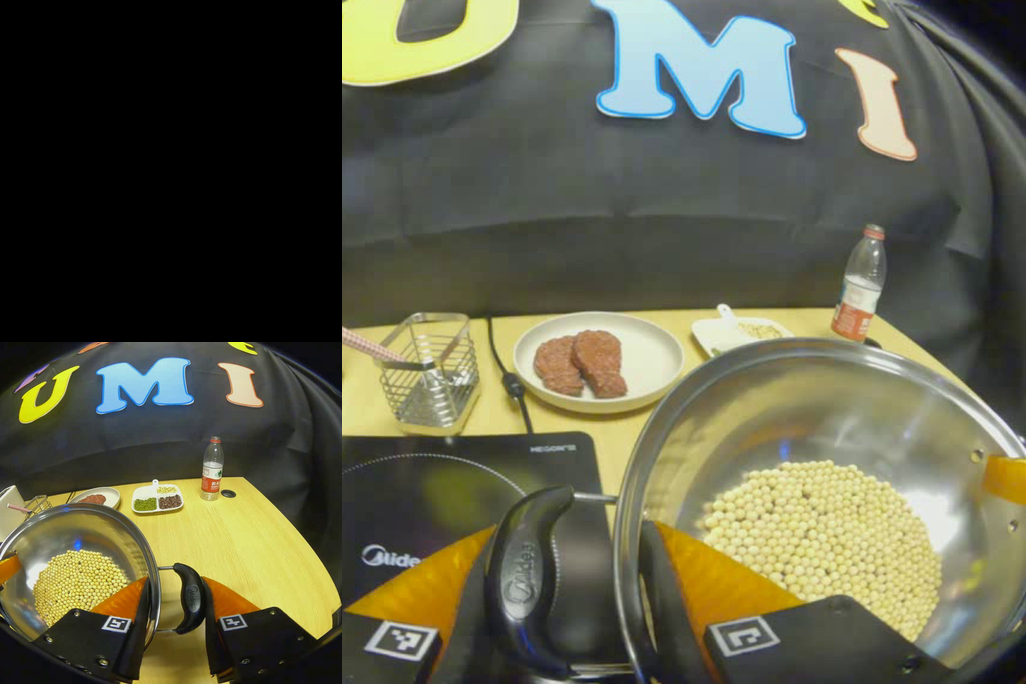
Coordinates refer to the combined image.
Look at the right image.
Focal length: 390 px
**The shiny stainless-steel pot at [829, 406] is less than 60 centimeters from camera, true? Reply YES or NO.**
YES

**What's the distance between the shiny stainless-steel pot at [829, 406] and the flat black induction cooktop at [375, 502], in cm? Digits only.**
34.2

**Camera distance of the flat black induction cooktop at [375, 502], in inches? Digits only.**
7.1

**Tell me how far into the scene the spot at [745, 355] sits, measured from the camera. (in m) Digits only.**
0.229

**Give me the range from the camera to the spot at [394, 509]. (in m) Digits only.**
0.182

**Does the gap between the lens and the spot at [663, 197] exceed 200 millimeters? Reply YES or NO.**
YES

